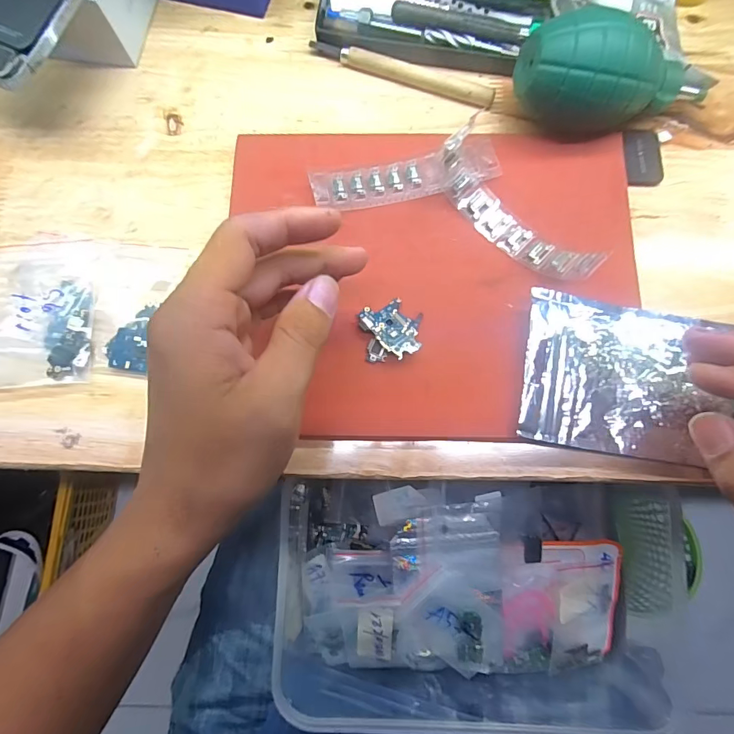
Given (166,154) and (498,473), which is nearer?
(498,473)

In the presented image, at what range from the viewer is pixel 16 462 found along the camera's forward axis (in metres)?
0.237

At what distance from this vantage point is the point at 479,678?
0.984 ft

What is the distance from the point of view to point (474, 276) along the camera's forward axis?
25.3 centimetres

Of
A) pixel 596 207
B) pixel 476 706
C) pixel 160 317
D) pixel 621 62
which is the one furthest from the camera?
pixel 476 706

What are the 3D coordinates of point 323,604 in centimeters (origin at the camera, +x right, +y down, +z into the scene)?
(-3.1, 17.0, 30.1)

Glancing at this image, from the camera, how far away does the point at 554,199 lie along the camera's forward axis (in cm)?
26.9

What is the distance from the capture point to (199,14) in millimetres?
303

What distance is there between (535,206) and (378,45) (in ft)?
0.497

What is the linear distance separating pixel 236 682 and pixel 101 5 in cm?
46.9

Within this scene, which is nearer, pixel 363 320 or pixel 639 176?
pixel 363 320

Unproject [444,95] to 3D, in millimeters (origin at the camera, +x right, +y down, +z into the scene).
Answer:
(52, -182, 282)

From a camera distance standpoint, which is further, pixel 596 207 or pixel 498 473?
pixel 596 207

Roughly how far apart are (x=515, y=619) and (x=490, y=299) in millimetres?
227

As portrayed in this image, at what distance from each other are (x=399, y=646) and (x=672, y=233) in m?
0.326

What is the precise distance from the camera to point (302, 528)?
311mm

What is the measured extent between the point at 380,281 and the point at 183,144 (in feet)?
0.539

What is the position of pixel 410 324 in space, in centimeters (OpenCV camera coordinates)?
(2.5, -2.4, 24.1)

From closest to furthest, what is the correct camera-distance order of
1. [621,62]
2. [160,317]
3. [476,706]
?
[160,317], [621,62], [476,706]

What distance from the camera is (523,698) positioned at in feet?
0.986

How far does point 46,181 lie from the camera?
0.274m

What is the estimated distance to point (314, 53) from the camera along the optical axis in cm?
29.4

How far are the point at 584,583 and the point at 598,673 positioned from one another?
7.7 cm
